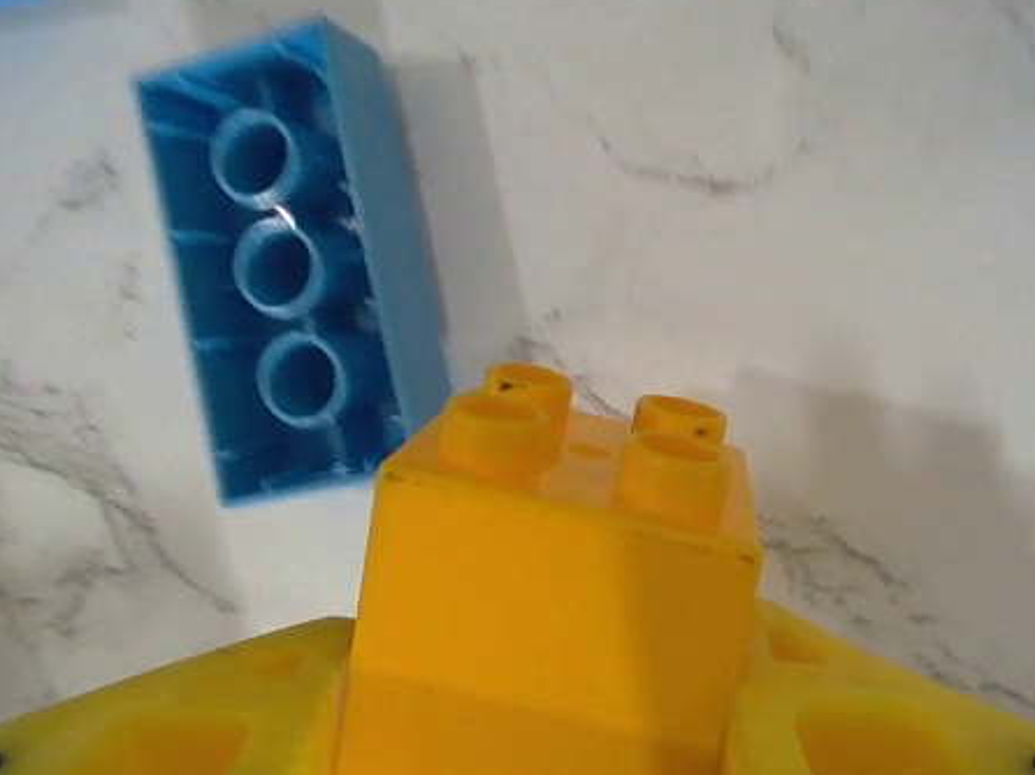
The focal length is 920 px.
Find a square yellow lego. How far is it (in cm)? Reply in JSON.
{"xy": [555, 606], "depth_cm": 7.1}
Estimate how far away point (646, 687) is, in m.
0.070
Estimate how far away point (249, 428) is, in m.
0.132
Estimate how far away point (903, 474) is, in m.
0.129
